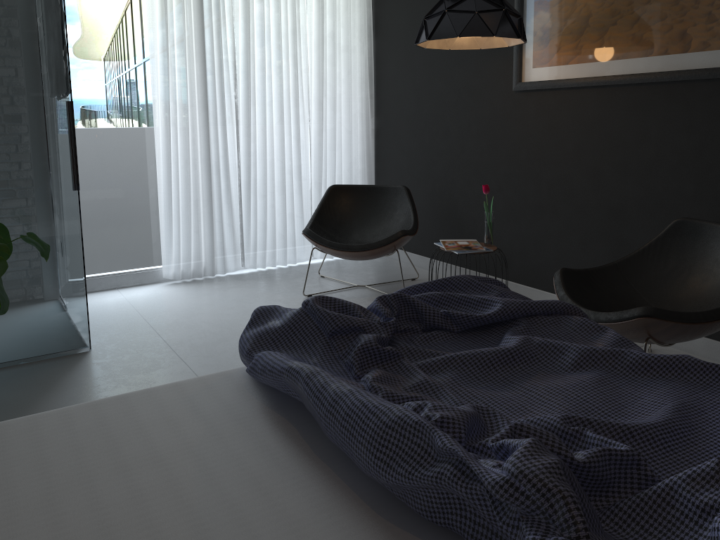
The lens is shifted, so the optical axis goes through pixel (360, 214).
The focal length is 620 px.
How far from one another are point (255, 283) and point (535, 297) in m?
1.96

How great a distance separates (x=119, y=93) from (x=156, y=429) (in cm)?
335

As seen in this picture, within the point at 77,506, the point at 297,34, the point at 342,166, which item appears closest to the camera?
the point at 77,506

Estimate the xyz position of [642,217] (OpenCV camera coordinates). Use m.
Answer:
(1.48, 0.02, 3.25)

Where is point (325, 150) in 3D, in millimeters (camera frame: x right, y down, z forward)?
(-284, -526, 5070)

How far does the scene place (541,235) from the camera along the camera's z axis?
12.6ft

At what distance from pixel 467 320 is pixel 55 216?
2220mm

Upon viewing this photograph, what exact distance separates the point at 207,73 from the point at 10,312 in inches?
87.5

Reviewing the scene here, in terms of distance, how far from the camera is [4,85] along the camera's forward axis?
2863 mm

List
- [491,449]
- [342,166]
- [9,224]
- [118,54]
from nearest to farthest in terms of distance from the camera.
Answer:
1. [491,449]
2. [9,224]
3. [118,54]
4. [342,166]

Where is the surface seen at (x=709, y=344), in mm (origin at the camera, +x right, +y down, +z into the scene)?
(1688, 629, 2996)

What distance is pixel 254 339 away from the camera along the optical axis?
173cm

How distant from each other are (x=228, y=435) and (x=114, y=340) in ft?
7.09

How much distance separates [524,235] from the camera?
396 cm

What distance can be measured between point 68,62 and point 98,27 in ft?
4.44

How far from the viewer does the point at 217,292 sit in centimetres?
427

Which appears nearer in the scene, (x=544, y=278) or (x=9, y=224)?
(x=9, y=224)

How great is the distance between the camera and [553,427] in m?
1.25

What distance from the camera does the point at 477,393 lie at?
148cm

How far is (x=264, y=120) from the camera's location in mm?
4727

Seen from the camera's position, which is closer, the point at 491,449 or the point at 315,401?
the point at 491,449

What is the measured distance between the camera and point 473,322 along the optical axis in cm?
178

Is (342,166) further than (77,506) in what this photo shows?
Yes
